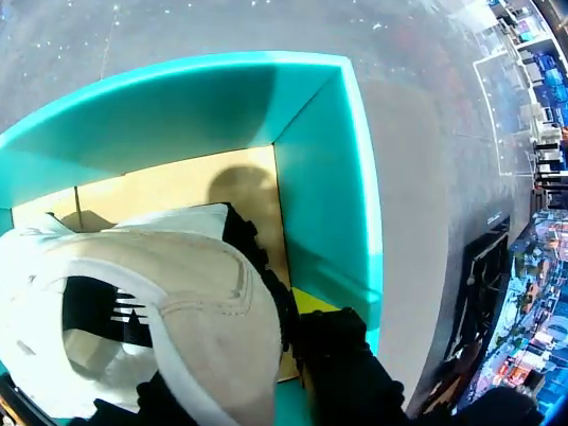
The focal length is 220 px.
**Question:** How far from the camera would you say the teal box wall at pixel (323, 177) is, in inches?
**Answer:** Around 4.7 in.

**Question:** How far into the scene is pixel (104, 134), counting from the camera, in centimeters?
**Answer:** Around 8.5 cm.

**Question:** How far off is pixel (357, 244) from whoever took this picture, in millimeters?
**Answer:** Around 96 mm.

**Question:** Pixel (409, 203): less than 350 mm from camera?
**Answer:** Yes.

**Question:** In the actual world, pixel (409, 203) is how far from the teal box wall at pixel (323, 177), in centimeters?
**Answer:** Around 21.1 cm.

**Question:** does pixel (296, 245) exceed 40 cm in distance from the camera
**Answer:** No.

